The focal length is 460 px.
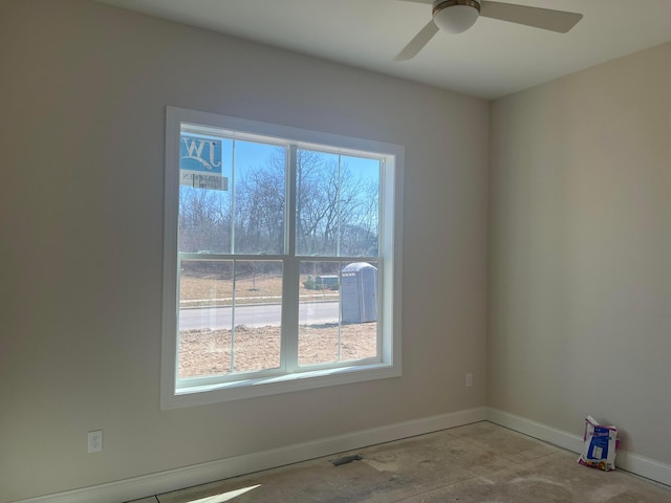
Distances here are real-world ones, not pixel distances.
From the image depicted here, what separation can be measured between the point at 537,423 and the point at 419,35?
307 cm

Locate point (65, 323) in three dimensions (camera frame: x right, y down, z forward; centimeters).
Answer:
(-146, 39, 248)

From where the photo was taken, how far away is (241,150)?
10.1ft

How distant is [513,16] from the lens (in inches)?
81.0

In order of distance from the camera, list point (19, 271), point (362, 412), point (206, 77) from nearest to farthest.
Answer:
point (19, 271) → point (206, 77) → point (362, 412)

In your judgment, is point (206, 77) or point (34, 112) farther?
point (206, 77)

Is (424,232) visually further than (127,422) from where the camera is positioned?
Yes

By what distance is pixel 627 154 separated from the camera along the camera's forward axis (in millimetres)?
3148

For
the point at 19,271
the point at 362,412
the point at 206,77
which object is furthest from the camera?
the point at 362,412

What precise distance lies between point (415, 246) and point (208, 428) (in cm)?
203

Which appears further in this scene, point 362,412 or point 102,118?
point 362,412

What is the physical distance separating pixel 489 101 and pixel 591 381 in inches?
98.1

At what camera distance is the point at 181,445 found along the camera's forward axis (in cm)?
276

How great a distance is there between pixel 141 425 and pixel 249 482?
741mm

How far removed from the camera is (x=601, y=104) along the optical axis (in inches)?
130

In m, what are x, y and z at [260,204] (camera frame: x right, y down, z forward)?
(-0.51, -0.32, 3.14)

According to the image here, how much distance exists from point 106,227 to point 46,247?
306mm

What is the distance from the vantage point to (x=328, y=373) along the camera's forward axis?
3.28 m

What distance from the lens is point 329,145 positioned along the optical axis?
3318 mm

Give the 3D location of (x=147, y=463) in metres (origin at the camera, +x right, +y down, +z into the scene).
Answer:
(-1.09, 1.23, 2.66)

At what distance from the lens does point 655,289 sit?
9.77 feet

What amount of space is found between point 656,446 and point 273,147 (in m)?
3.20

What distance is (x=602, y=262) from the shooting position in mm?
3279
